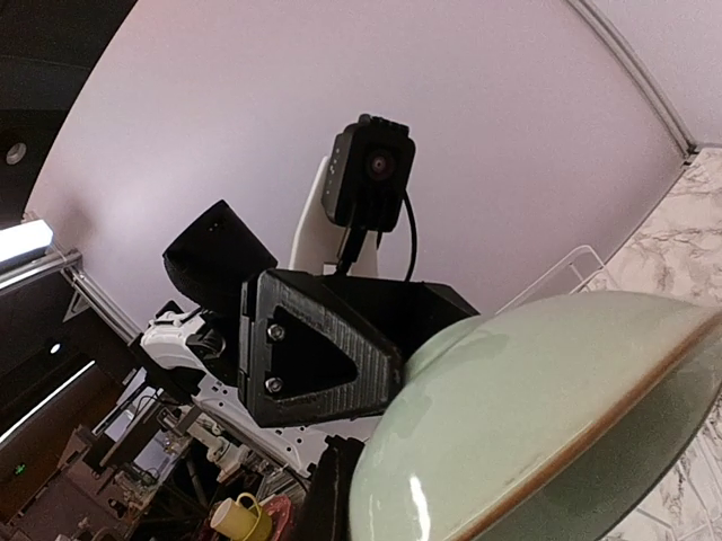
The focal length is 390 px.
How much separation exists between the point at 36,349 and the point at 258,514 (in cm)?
338.2

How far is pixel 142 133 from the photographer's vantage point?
61.4 centimetres

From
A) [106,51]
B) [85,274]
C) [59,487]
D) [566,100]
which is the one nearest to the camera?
[566,100]

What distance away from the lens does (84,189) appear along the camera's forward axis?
66.0cm

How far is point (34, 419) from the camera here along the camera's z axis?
2.612 m

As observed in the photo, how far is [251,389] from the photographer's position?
15.8cm

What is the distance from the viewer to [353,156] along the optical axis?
171 mm

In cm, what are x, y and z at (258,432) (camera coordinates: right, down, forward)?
(-13.0, 23.1, 50.3)

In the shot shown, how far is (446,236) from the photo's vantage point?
617 mm

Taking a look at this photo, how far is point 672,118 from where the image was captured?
1.596ft

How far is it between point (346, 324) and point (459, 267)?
0.541 meters

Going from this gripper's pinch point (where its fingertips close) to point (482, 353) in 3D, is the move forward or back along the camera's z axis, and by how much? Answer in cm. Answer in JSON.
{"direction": "back", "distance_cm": 2.3}

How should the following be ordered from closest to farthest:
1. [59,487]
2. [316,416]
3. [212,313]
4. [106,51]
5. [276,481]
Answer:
[316,416] → [212,313] → [106,51] → [276,481] → [59,487]

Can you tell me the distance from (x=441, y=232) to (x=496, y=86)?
25.6cm

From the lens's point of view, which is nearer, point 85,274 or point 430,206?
point 430,206

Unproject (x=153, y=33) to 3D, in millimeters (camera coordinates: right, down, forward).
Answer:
(-358, -425, 554)

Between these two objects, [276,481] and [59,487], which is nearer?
[276,481]

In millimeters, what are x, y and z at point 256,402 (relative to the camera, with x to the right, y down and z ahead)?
(-39, 56, 152)

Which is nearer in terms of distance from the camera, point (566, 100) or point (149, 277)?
point (566, 100)

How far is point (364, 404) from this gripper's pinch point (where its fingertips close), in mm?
21

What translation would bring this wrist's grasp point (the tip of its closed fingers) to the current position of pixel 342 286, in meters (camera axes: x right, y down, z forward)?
(-0.005, -0.043, 0.082)

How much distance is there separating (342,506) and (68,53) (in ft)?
8.242

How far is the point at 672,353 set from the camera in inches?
1.63

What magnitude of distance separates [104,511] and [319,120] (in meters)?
3.472

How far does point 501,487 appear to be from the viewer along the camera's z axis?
42mm

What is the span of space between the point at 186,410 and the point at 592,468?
0.991m

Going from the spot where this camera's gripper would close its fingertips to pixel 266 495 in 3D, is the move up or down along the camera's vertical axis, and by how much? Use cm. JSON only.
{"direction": "down", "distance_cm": 56.3}
